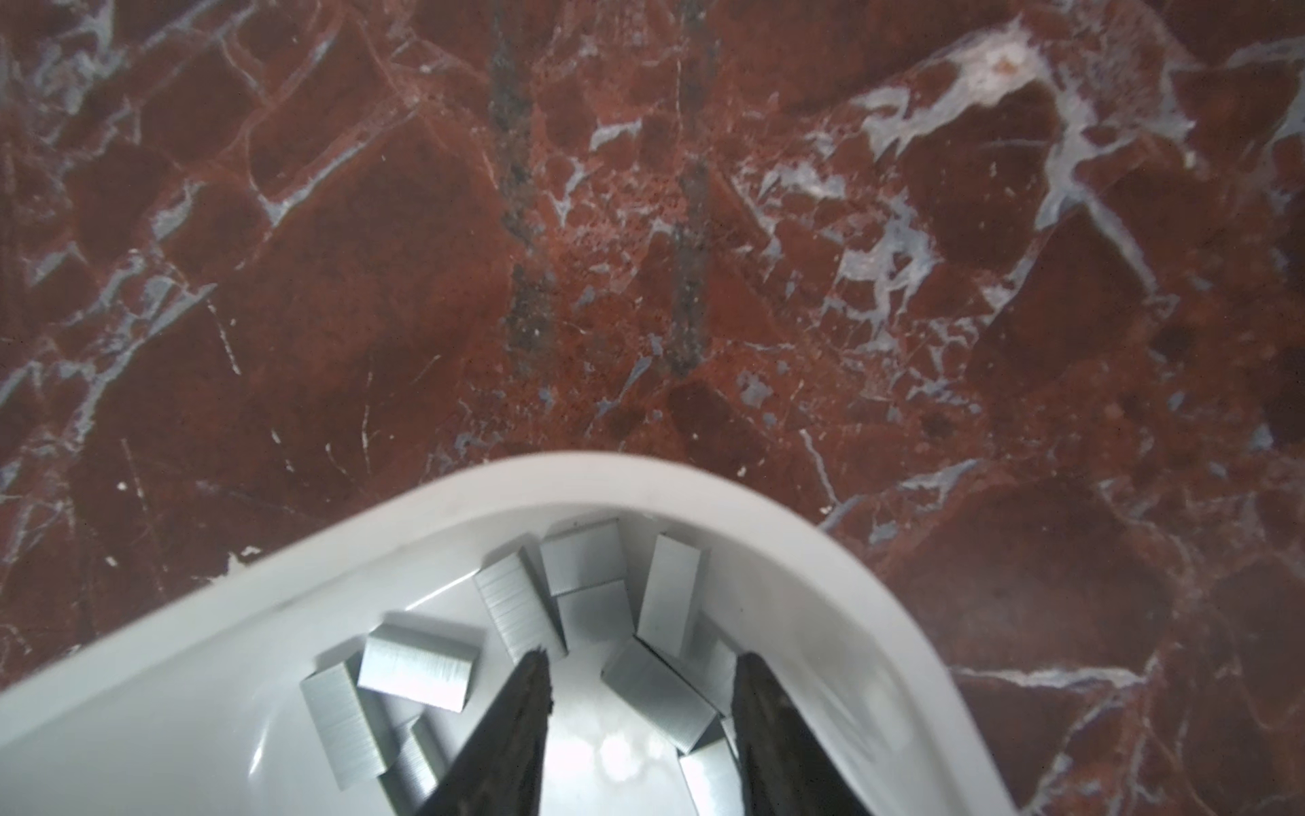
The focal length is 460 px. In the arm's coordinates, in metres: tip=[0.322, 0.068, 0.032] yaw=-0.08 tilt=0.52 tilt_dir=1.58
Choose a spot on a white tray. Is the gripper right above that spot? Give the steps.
White tray: pixel (165, 723)
Going straight down, the gripper lands at: (634, 639)
Error right in the picture ~ -0.093 m
Error up in the picture ~ -0.007 m
Picture right, in the arm's axes = (cos(yaw), sin(yaw)) = (cos(-0.08), sin(-0.08)) = (0.997, -0.080)
Picture up, in the arm's axes = (-sin(yaw), cos(yaw)) = (0.080, 0.997)
Move = error right * picture right + error up * picture up = -0.093 * (0.997, -0.080) + (-0.007) * (0.080, 0.997) = (-0.093, 0.000) m
Goal = tip + move = (0.322, 0.068) + (-0.093, 0.000) = (0.229, 0.068) m
Distance to move = sqrt((-0.093)**2 + 0.000**2) = 0.093 m
Lined up (within 0.02 m)? 0.093 >= 0.02, so no
